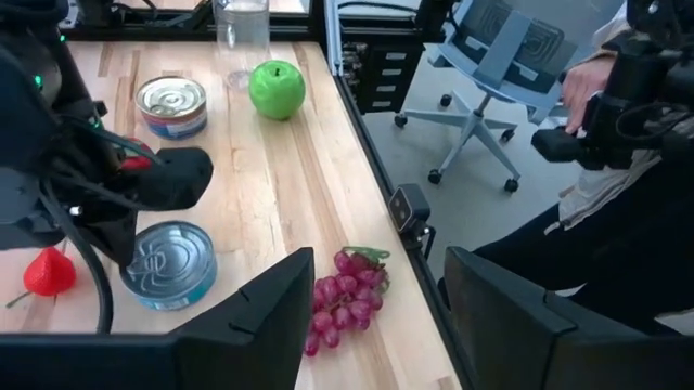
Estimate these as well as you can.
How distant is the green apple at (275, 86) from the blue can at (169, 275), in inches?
11.0 in
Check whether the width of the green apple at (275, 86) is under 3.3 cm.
No
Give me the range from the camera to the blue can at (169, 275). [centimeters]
33.6 cm
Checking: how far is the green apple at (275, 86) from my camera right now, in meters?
0.479 m
